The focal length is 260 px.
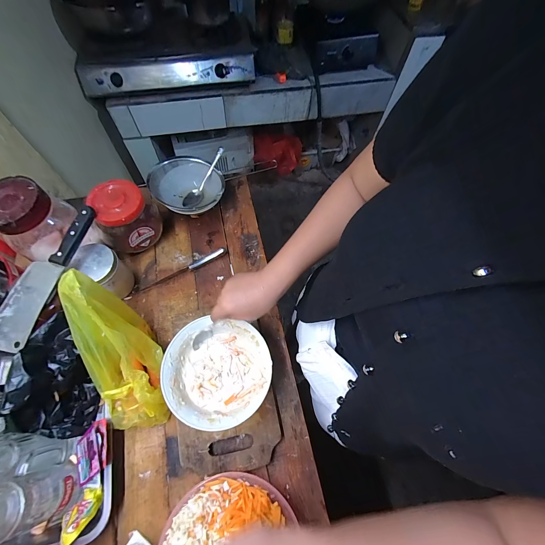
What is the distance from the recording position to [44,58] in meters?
0.908

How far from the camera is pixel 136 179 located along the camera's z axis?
4.060ft

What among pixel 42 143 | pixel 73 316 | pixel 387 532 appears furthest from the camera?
pixel 42 143

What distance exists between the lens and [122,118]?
1.124 meters

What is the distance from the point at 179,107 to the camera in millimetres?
1151

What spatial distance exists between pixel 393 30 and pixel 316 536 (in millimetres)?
1722

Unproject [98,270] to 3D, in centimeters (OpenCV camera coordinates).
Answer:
(-32.6, -0.3, 48.6)

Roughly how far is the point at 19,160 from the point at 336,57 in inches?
49.54

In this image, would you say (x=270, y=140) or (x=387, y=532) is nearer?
(x=387, y=532)

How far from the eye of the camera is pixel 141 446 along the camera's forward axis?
1.490ft

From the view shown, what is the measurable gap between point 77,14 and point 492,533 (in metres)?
1.477

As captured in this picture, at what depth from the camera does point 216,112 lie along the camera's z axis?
1.203m

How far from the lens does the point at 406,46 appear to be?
1.271 meters

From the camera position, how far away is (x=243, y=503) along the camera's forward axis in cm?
39.6

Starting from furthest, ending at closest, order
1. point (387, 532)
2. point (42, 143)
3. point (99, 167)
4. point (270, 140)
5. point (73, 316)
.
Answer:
point (270, 140) > point (99, 167) > point (42, 143) > point (73, 316) > point (387, 532)

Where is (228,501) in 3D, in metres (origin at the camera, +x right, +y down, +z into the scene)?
(-0.070, 0.364, 0.399)

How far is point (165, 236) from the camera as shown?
0.640 meters

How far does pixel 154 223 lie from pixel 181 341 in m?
0.272

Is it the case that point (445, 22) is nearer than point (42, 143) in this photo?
No

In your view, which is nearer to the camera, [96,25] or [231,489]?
[231,489]

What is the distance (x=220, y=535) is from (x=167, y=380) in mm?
241

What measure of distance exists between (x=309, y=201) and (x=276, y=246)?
1.114 ft

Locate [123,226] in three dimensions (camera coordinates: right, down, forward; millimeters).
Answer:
(-298, -91, 525)
